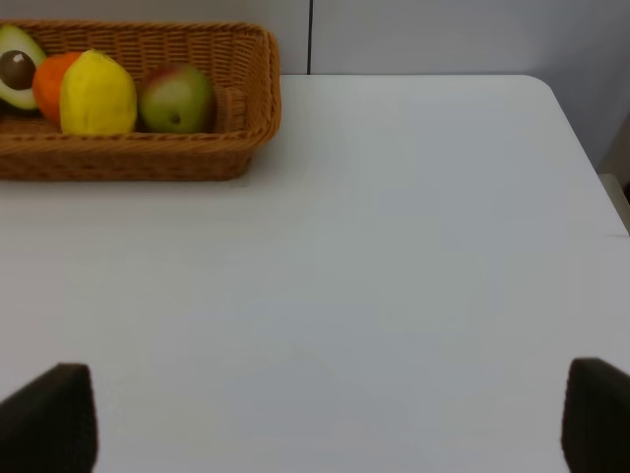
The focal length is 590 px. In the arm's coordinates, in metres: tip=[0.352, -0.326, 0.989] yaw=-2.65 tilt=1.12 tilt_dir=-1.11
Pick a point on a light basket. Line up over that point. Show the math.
Light basket: at (128, 159)
Spot straight below the gripper: below the picture
Gap right in the picture ~ -0.150 m
Gap up in the picture ~ 0.342 m
Picture right, in the arm's axes = (cos(yaw), sin(yaw)) = (cos(-2.65), sin(-2.65)) = (-0.882, -0.472)
Picture up, in the arm's axes = (-sin(yaw), cos(yaw)) = (0.472, -0.882)
Move = gap right * picture right + gap up * picture up = -0.150 * (-0.882, -0.472) + 0.342 * (0.472, -0.882) = (0.294, -0.231) m
New position = tip + move = (0.352, -0.326) + (0.294, -0.231) = (0.646, -0.557) m
Distance to move = sqrt(0.294**2 + (-0.231)**2) = 0.374 m
Lined up already (within 0.02 m)? 0.374 >= 0.02, so no
